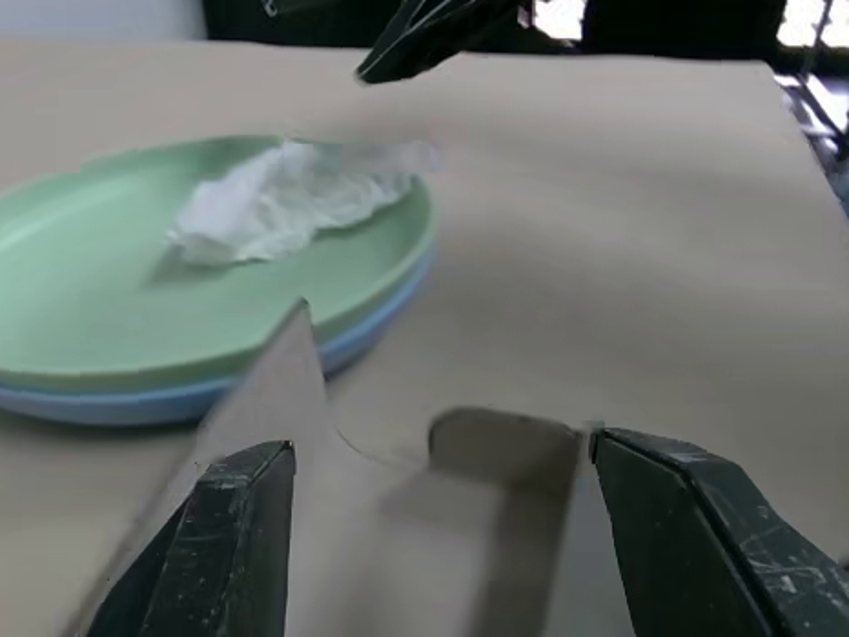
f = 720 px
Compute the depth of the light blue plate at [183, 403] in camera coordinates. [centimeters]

21.0 cm

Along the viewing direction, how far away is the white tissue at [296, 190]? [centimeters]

30.9 cm

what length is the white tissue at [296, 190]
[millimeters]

105 mm

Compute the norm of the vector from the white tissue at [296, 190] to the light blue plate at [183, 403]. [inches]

5.3 in

